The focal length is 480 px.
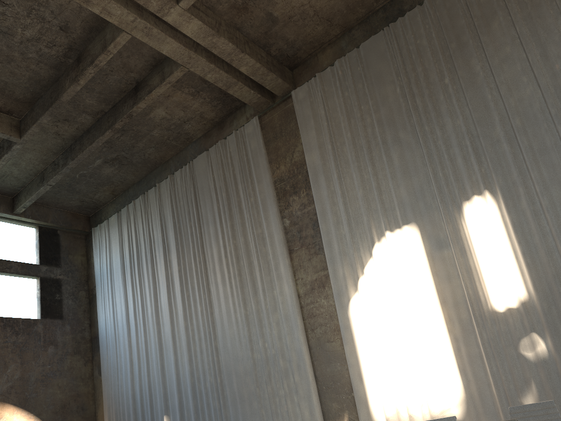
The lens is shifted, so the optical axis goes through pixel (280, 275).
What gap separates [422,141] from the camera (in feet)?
29.9

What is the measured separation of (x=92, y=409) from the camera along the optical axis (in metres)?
15.1

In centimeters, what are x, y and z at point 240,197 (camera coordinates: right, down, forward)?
(-100, -198, 1212)

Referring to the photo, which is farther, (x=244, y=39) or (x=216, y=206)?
(x=216, y=206)

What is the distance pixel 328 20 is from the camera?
10.5 meters

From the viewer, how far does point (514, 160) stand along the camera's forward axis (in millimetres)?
8067

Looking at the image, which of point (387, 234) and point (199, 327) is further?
point (199, 327)

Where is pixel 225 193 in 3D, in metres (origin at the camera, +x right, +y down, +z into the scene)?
(-1.42, -2.12, 12.41)

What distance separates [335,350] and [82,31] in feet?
27.0

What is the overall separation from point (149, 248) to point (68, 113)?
416 centimetres

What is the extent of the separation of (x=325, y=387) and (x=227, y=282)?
3666 millimetres

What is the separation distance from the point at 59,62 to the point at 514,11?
8.99 meters

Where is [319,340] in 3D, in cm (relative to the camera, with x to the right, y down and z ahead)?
(83, 137, 1025)

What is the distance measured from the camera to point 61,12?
30.1ft

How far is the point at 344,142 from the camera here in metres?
10.3

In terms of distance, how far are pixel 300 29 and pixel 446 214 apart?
5340 mm

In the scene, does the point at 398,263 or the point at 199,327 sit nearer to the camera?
the point at 398,263

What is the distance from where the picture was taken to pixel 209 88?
11839 mm

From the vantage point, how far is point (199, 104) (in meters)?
12.3

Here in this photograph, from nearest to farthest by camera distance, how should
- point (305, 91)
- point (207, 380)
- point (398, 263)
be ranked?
point (398, 263), point (305, 91), point (207, 380)

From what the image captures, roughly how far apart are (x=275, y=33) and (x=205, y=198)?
14.6ft

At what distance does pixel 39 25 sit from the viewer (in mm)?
9341

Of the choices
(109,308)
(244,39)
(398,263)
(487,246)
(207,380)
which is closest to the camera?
(487,246)
